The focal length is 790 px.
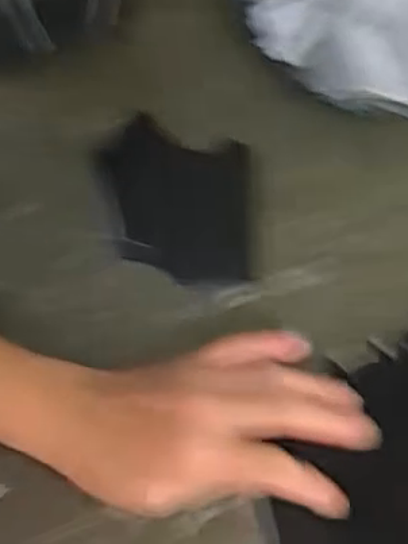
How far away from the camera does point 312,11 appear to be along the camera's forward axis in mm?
485

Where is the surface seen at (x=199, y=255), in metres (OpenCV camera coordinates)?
(-0.002, -0.011, 0.492)

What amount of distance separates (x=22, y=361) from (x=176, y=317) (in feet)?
0.302

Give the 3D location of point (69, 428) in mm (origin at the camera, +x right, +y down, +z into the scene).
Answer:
(-67, 78, 419)

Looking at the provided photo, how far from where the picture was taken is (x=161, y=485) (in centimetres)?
40.7

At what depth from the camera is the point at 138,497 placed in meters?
0.415

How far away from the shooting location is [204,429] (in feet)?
1.307

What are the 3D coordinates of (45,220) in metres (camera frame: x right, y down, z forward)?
(-0.100, -0.034, 0.515)

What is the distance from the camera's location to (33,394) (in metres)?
0.423

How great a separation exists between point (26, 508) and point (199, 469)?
0.100m

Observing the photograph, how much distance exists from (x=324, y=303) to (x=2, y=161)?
237mm

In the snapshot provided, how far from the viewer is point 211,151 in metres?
0.522

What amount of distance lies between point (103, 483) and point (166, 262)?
137 mm

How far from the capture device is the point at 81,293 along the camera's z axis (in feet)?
1.591

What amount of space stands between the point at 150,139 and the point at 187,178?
0.132ft

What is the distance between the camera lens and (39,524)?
43.3 centimetres

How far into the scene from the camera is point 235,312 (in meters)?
0.474

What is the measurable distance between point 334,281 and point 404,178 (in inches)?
3.58
